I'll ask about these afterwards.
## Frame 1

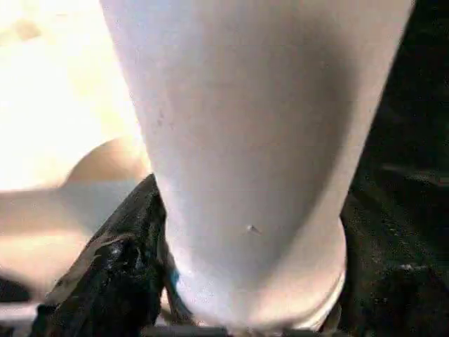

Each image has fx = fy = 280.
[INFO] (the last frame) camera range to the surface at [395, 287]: 6.4 cm
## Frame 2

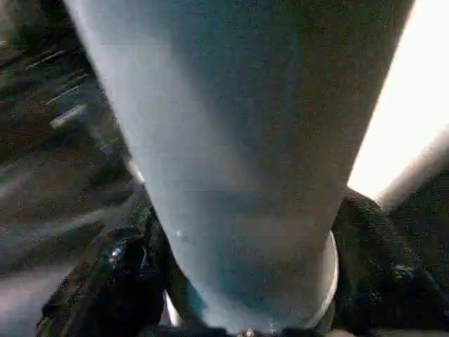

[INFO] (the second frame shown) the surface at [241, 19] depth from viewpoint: 3.4 cm
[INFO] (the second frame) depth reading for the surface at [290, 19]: 3.4 cm
